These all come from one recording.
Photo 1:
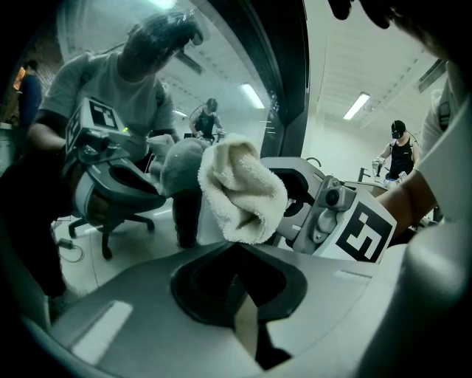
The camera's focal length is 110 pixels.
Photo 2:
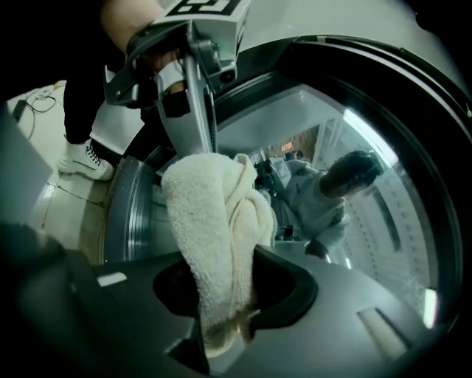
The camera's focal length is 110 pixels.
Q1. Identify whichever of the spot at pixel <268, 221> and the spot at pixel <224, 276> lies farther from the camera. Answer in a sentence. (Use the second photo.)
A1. Comparing the spot at pixel <268, 221> with the spot at pixel <224, 276>, the object at greater depth is the spot at pixel <268, 221>.

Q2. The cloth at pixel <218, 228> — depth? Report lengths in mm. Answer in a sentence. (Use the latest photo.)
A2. The cloth at pixel <218, 228> appears at a camera distance of 66 mm.

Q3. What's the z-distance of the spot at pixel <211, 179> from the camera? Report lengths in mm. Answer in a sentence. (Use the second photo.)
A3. From the look of it, the spot at pixel <211, 179> is 70 mm from the camera.

